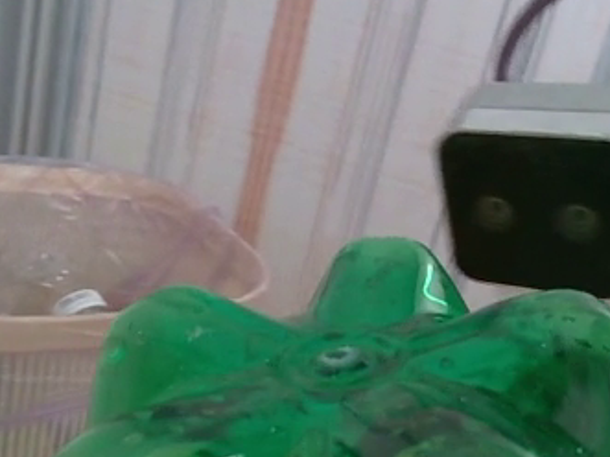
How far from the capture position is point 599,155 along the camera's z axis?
134mm

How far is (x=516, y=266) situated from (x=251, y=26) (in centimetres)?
61.2

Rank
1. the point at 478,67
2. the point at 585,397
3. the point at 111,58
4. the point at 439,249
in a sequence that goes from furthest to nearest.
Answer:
the point at 111,58 → the point at 439,249 → the point at 478,67 → the point at 585,397

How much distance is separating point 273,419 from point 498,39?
64.8cm

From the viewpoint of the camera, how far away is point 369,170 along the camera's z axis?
72.2 centimetres

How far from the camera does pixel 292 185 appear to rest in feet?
2.460

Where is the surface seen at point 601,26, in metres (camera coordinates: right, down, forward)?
(0.265, -0.180, 0.632)

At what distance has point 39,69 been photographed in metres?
0.781

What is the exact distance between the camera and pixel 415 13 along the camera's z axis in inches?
26.64

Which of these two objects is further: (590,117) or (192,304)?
(590,117)

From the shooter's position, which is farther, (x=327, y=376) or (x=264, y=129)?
(x=264, y=129)

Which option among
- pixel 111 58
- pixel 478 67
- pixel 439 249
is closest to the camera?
pixel 478 67

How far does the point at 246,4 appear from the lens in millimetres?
723

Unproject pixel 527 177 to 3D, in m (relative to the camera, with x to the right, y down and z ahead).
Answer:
(0.045, -0.010, 0.144)

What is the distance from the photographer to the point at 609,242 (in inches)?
5.68

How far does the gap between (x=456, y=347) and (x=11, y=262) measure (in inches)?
22.82

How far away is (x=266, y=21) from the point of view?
720 mm

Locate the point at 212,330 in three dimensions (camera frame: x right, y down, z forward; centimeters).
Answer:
(-1.1, 1.2, 8.4)

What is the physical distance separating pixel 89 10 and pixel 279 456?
782 millimetres

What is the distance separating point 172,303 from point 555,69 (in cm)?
63.7

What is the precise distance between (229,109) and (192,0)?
11.2 cm

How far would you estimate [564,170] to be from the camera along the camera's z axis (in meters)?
0.139

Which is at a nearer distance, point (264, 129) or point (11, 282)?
point (11, 282)
